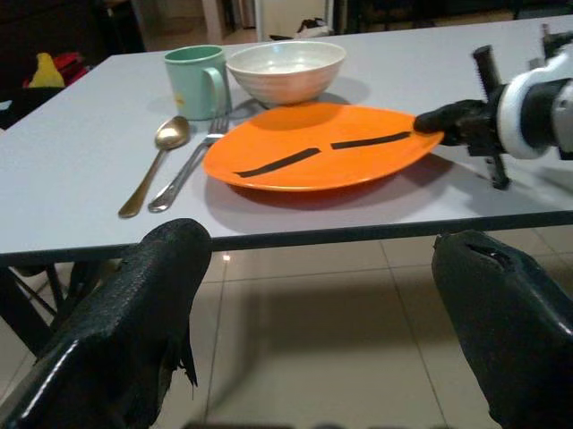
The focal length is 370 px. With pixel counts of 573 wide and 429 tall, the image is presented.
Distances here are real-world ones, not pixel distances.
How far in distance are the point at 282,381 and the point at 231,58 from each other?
0.723m

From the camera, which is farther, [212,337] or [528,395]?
[212,337]

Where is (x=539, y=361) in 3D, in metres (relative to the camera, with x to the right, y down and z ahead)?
(0.042, 0.024, 0.061)

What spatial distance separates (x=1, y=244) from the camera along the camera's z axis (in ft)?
1.000

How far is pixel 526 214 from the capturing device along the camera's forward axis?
276 mm

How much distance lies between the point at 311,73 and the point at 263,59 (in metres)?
0.131

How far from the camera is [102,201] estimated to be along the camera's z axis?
1.124 ft

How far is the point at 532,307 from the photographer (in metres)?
0.063

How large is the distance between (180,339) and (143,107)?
1.714 feet

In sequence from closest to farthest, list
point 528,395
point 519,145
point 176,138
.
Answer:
point 528,395, point 519,145, point 176,138

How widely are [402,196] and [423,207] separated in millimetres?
22

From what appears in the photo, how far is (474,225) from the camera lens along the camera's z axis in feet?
0.931

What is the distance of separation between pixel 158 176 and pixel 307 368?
2.259ft

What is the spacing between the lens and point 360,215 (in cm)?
30.0

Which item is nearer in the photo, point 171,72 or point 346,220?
point 346,220

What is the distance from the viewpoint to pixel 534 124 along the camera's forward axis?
0.247m

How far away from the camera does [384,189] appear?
32.3 centimetres

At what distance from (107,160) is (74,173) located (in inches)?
1.45

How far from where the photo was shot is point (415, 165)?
34.6 cm

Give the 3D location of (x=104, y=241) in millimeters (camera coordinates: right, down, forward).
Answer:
(-150, 20, 295)

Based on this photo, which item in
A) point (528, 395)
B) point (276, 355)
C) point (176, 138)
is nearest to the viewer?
point (528, 395)

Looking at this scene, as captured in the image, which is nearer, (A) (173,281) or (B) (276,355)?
(A) (173,281)

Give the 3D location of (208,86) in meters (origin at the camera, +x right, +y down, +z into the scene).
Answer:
(-0.101, -0.160, 0.447)
